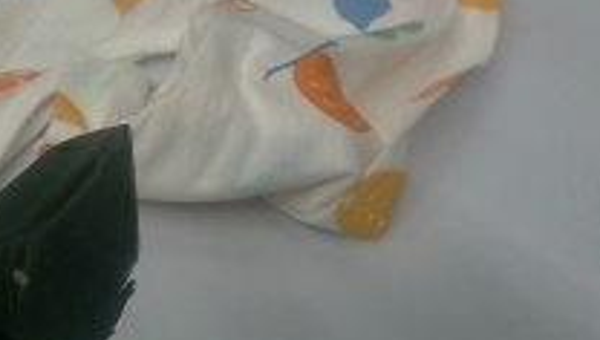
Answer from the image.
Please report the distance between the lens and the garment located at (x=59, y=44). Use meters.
0.265 meters
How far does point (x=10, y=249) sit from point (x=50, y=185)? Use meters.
0.013 meters
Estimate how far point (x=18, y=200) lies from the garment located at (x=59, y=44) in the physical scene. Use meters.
0.211 meters
